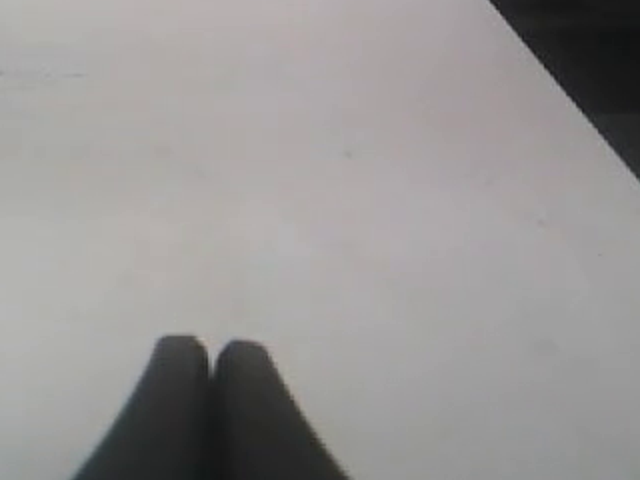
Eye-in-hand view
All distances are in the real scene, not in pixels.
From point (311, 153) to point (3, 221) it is 14.1 cm.
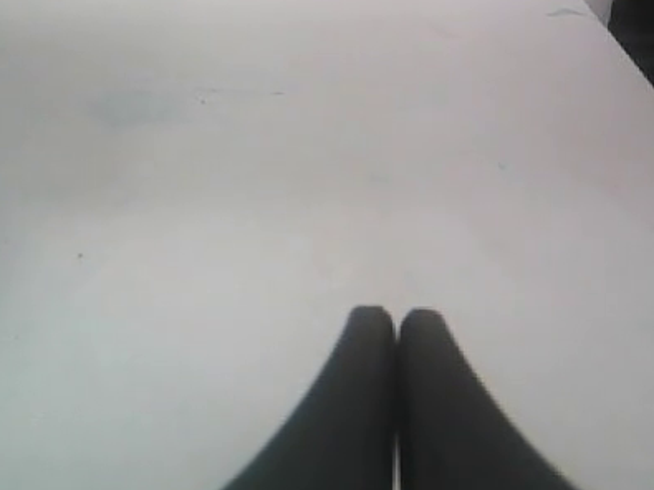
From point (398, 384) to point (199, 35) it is 47.8 cm.
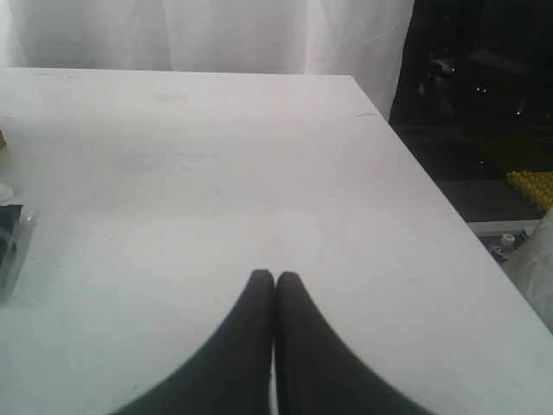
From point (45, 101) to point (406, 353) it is 56.2 cm.
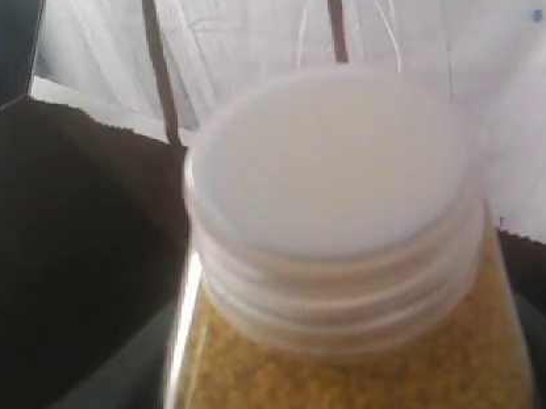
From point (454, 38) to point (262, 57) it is 25.2 cm.
